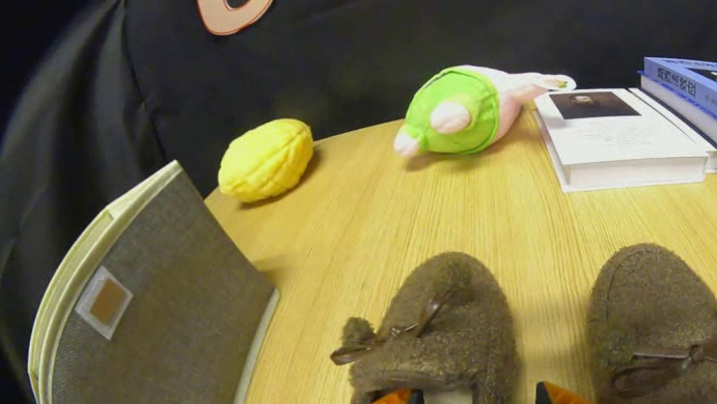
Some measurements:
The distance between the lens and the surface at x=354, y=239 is 14.6 inches.
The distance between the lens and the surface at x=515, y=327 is 7.6 inches.
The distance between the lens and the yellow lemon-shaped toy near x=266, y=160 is 20.3 inches.
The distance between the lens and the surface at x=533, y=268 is 9.0 inches.
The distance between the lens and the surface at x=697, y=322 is 3.1 inches.
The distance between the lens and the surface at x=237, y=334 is 10.6 inches.
